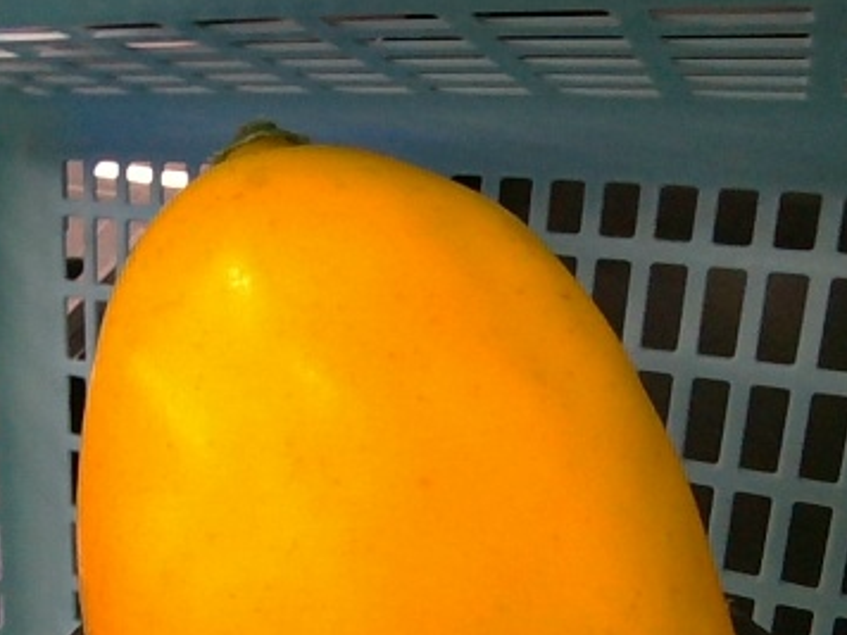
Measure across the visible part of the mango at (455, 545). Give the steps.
Physical span: about 5.1 cm
Edges: (79, 545), (707, 545)
Span in pixels = 707 - 79 = 628 px
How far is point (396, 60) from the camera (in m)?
0.185
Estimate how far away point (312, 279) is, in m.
0.069
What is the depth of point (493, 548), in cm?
6.6
